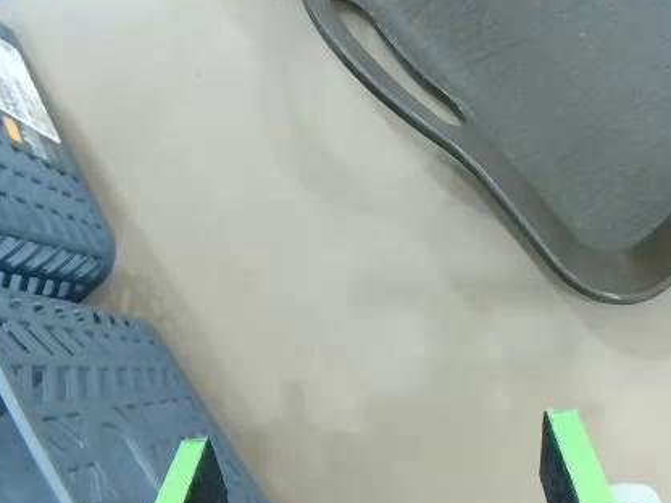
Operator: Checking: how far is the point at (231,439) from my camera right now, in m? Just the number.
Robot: 0.253
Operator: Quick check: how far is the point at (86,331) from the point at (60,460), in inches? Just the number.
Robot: 2.8
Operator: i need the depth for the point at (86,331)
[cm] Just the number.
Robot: 20.1
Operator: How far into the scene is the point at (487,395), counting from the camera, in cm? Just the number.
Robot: 23.2
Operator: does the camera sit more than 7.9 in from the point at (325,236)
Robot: yep
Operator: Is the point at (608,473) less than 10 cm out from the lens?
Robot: nope
